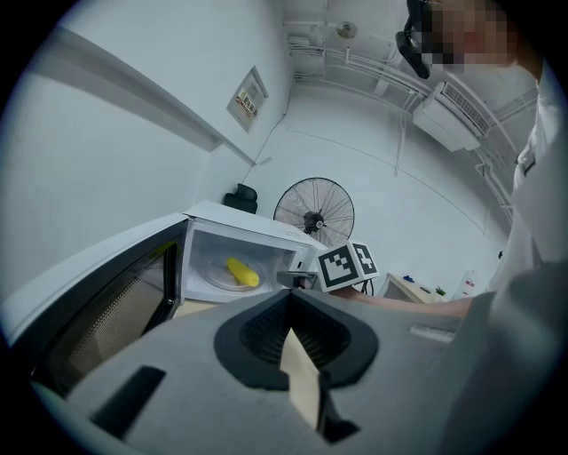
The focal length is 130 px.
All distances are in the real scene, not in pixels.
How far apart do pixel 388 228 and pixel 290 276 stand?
5.885 ft

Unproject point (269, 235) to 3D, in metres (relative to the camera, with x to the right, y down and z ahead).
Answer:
(-0.045, 0.024, 0.344)

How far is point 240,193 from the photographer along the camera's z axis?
145.4 cm

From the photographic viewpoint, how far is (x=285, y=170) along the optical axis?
164.4 centimetres

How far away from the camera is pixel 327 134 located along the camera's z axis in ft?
4.954

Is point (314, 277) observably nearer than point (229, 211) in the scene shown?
Yes

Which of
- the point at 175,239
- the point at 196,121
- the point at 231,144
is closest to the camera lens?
the point at 175,239

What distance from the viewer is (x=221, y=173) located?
4.023ft

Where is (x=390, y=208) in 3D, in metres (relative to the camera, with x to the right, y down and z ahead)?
(1.315, -0.221, 1.459)

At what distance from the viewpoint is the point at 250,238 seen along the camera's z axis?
32.6 centimetres

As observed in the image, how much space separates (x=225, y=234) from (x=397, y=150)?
86.71 inches

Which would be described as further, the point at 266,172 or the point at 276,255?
the point at 266,172

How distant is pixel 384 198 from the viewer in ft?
4.789

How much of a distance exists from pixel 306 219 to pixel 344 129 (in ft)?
4.518

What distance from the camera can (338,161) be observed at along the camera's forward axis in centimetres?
151.6

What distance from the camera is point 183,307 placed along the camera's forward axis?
0.276 m

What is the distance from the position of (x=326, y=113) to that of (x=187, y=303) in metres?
2.266

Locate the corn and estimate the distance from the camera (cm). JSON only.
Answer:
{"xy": [243, 272], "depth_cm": 40.6}
